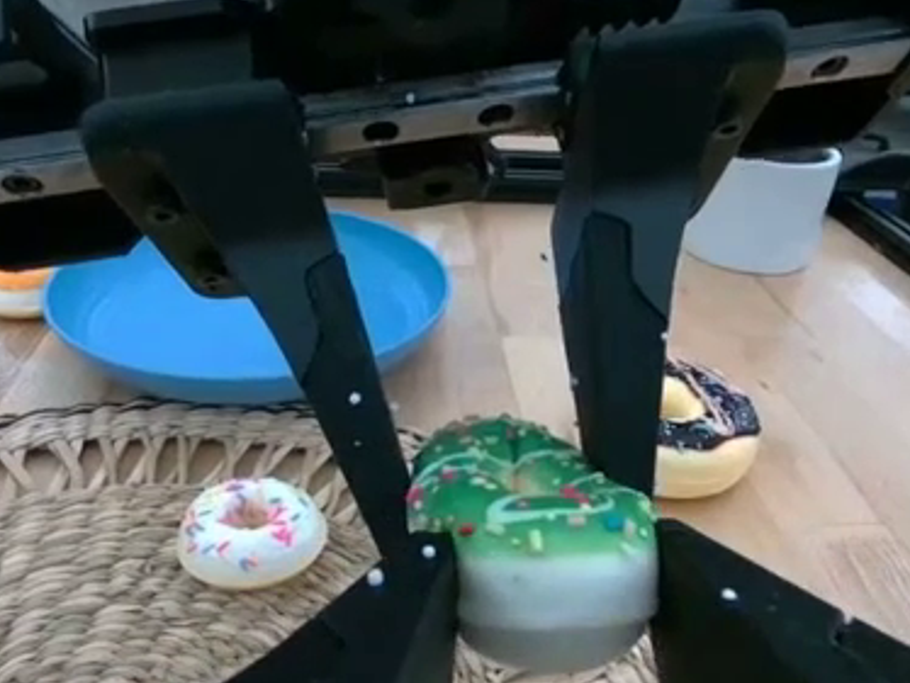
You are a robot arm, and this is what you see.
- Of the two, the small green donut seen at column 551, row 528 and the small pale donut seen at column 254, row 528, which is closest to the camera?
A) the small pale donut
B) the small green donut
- B) the small green donut
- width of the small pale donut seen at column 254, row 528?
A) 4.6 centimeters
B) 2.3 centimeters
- A) 4.6 centimeters
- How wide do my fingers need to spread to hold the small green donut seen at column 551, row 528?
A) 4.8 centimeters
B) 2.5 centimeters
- B) 2.5 centimeters
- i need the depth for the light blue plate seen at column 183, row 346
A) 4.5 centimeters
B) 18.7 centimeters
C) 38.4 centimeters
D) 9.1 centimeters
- C) 38.4 centimeters
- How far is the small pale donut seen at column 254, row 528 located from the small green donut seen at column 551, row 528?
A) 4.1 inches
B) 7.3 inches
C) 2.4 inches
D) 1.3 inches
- B) 7.3 inches
